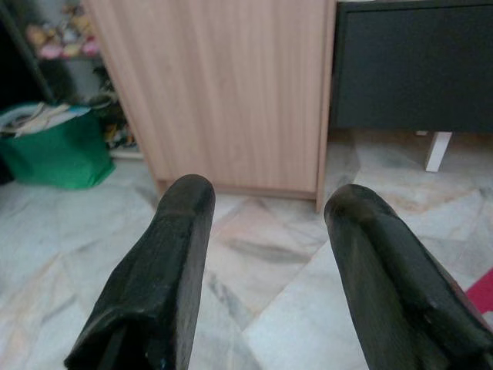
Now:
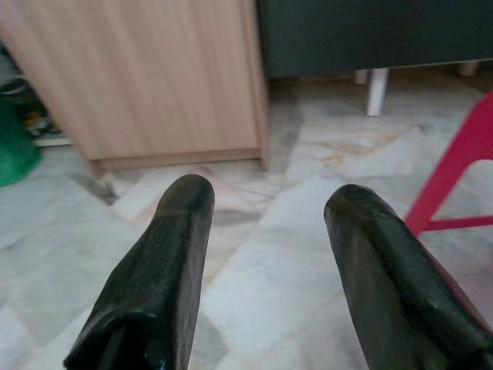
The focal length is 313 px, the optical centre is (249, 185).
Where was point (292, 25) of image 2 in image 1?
[364, 84]
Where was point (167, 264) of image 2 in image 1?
on the gripper
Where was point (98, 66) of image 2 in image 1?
[183, 104]
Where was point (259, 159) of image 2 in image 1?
[314, 202]
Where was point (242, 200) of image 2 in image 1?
[293, 240]
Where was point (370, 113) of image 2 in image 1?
[428, 169]
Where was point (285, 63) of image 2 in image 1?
[351, 116]
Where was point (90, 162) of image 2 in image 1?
[157, 180]
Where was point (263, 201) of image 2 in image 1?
[312, 244]
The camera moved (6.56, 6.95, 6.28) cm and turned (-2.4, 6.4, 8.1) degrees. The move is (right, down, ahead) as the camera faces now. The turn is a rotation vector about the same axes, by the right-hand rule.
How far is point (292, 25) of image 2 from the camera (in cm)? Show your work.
In image 1: (364, 84)
Lens distortion: small
With the camera's turn undone = (364, 84) rotated by (2.4, -6.4, -8.1) degrees = (311, 60)
Shift in y = 60 - 25 = 35 px
Pixels from centre = 60 - 185 = -125 px
Depth = (focal length · move down - pixels from centre · move ahead) / shift = (313 · 6.95 - (-125) · 6.28) / 35 = (2175.35 - (-785)) / 35 = 2960.35 / 35 = 84.6 cm
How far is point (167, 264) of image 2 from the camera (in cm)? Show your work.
In image 1: it moves with the camera, so can't triangulate
Depth ≈ 6.0 cm
